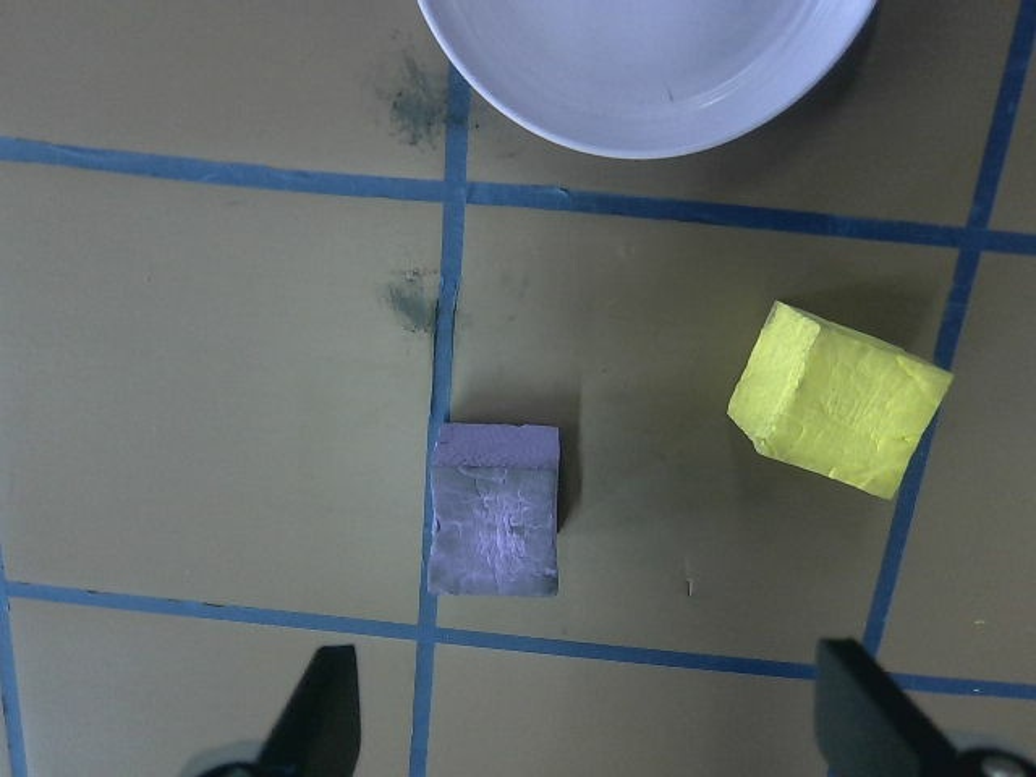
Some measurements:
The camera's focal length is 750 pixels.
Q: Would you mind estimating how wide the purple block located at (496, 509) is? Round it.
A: 2 inches
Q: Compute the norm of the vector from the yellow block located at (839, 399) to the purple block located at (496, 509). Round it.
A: 6 inches
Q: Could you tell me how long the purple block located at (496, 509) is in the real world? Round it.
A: 3 inches
